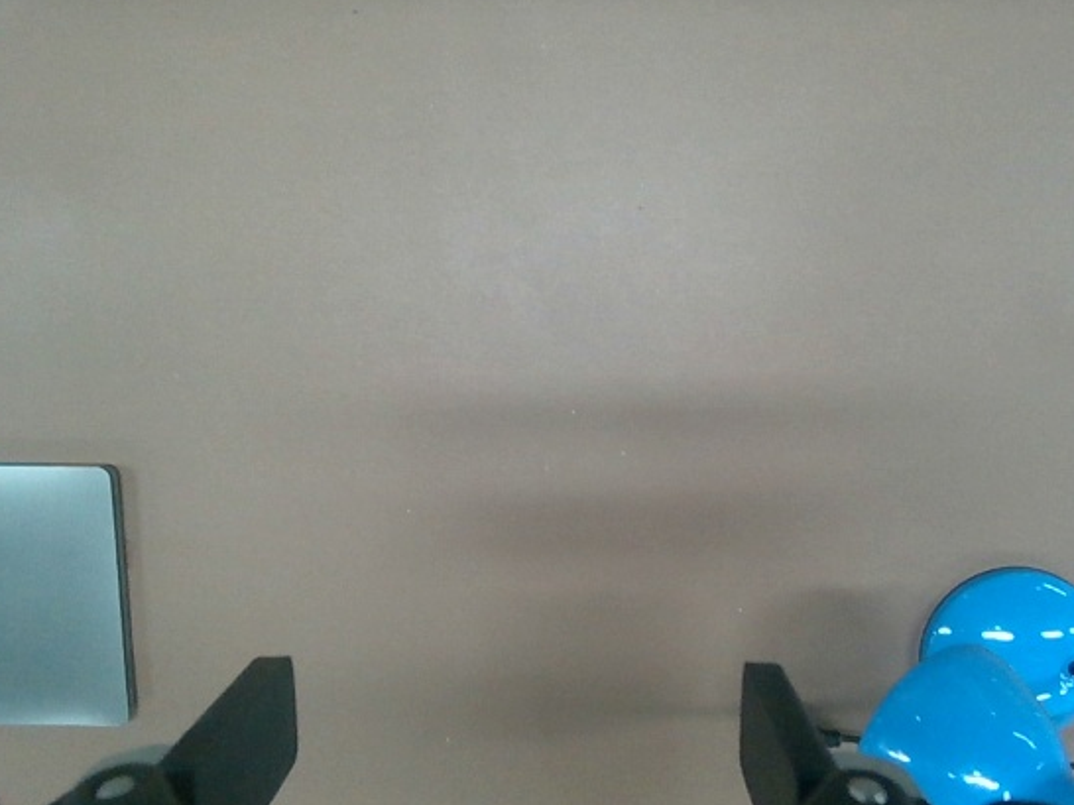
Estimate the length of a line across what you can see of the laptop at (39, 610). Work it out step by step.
True size ≈ 21.1 cm
Edge pixels: (39, 465), (39, 723)
Size in the image = 723 - 465 = 258 px
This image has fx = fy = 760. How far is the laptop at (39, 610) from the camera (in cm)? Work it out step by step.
Distance = focal length × true size / size in the image = 760 × 21.1 / 258 = 62.2 cm
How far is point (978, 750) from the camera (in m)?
0.366
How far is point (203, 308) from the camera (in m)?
0.570
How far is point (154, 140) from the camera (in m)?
0.556
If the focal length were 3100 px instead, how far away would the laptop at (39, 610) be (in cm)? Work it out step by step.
Distance = focal length × true size / size in the image = 3100 × 21.1 / 258 = 253.5 cm
